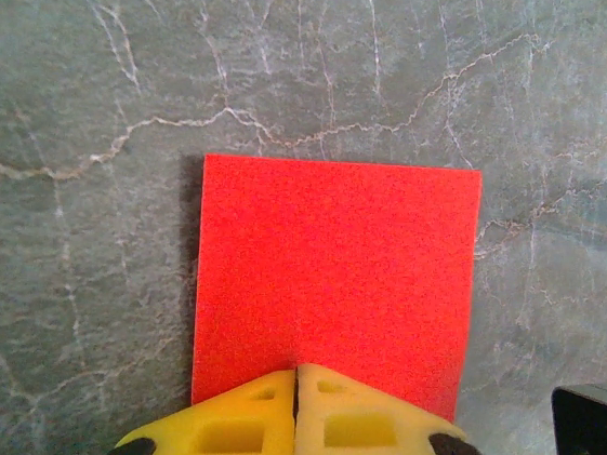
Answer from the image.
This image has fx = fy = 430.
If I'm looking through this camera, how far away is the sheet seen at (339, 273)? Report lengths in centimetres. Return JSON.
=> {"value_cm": 9.7}
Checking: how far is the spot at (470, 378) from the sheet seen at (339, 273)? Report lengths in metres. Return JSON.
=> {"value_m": 0.083}
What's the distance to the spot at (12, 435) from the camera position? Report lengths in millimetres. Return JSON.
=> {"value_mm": 60}
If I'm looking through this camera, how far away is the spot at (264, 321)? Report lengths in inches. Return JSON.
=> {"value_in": 3.4}
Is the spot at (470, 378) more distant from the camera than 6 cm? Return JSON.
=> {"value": true}
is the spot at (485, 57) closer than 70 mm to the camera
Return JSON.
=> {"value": false}
